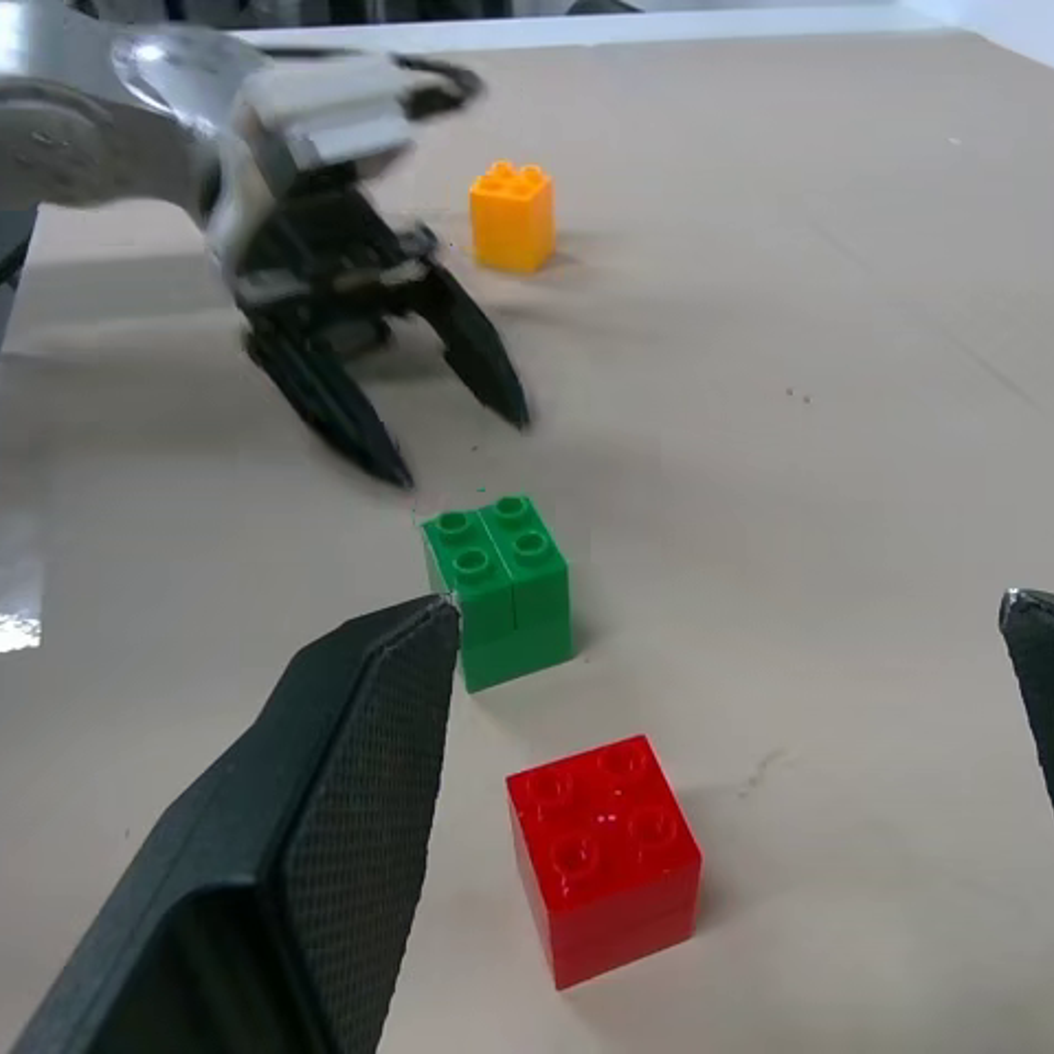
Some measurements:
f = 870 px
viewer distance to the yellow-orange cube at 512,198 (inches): 15.4
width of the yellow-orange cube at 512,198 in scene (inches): 1.5
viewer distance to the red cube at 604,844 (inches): 6.2
